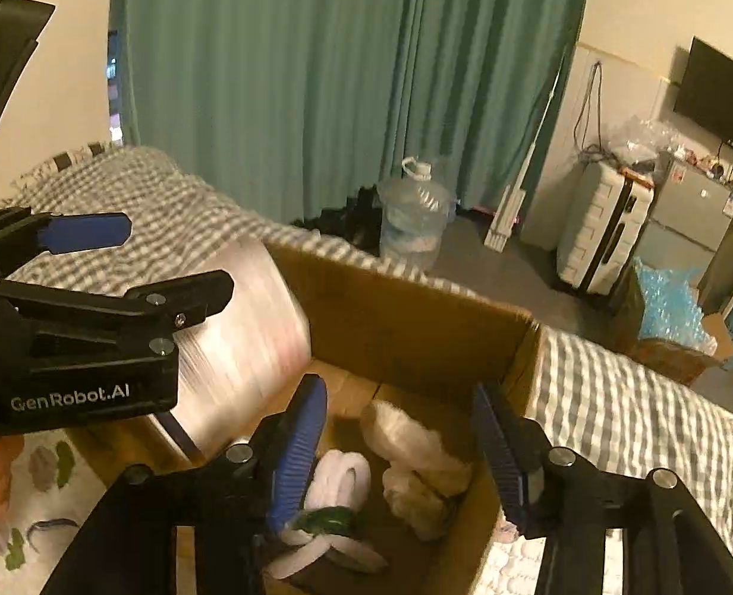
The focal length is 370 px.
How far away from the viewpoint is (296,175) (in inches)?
58.13

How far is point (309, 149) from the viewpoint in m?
1.48

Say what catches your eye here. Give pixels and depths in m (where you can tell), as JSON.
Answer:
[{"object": "white cloth", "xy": [418, 449], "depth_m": 0.200}, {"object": "cardboard box", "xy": [418, 318], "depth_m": 0.229}, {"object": "tissue pack", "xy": [240, 341]}]

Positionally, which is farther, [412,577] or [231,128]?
[231,128]

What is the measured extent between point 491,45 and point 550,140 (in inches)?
23.37

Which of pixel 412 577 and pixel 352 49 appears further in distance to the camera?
pixel 352 49

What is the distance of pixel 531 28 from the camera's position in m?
1.34

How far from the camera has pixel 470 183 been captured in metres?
1.94

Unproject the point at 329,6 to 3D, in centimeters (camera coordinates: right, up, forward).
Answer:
(-17.7, 114.0, 110.7)

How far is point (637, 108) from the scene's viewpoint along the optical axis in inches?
47.98

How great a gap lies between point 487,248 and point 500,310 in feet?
5.66

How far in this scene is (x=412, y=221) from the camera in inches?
57.41

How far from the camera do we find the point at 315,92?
4.362 feet

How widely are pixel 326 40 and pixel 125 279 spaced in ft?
4.33

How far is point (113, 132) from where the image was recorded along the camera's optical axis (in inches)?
26.32

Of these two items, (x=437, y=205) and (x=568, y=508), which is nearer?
(x=568, y=508)

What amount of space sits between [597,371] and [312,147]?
4.794 ft

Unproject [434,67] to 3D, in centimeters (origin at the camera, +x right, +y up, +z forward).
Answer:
(34.4, 124.2, 167.9)
